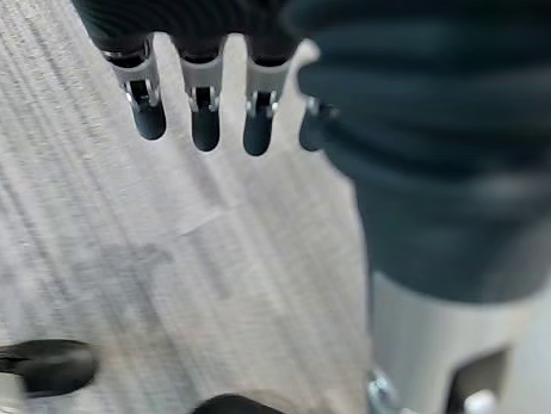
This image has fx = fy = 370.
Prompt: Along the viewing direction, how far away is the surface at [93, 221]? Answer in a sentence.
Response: Relative to the camera, the surface at [93, 221] sits at a depth of 48.7 cm.

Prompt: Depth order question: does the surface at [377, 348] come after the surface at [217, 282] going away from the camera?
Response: Nope

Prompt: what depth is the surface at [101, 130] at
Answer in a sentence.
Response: The distance between the lens and the surface at [101, 130] is 50.1 cm.

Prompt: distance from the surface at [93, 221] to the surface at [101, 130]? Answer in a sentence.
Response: The segment joining the surface at [93, 221] and the surface at [101, 130] has a length of 12.4 cm.

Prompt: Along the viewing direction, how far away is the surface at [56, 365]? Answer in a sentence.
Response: From the viewpoint of this photo, the surface at [56, 365] is 44.1 cm away.

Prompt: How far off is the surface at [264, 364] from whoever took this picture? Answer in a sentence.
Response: The camera sees the surface at [264, 364] at a depth of 53.9 cm.

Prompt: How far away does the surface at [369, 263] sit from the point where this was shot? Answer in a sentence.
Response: The depth of the surface at [369, 263] is 8.2 cm.

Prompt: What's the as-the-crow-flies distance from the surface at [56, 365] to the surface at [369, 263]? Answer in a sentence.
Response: Measured point to point, the surface at [56, 365] and the surface at [369, 263] are 48.9 cm apart.

